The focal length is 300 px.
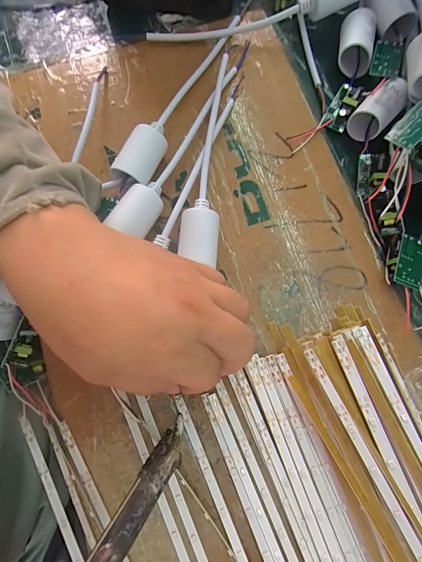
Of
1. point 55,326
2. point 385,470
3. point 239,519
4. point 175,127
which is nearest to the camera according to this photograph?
point 55,326

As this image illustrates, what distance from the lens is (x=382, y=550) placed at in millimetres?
177

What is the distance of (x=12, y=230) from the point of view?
13.9cm

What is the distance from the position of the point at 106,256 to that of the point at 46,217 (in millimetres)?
34

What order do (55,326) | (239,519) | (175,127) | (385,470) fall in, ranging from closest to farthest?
(55,326), (385,470), (239,519), (175,127)

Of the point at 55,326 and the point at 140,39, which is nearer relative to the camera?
the point at 55,326

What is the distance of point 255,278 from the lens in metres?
0.227

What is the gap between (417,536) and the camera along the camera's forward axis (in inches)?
6.62

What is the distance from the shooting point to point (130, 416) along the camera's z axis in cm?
20.5

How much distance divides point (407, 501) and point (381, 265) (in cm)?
15.1

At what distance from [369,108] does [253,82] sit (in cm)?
9.8

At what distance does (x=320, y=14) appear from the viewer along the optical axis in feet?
0.812

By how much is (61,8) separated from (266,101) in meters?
0.216

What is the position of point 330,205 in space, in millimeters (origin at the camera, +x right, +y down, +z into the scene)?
(95, -60, 237)

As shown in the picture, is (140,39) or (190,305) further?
(140,39)

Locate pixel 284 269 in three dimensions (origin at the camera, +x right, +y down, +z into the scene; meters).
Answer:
(0.057, -0.009, 0.229)

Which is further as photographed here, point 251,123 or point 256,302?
point 251,123

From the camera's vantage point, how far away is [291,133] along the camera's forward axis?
247mm

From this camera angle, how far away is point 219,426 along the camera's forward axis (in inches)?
8.02

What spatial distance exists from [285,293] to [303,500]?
137mm

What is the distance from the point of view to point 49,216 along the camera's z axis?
146 millimetres

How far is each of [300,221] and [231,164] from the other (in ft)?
0.238

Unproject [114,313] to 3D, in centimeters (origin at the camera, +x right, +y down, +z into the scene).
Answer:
(-4.5, 1.5, 13.8)
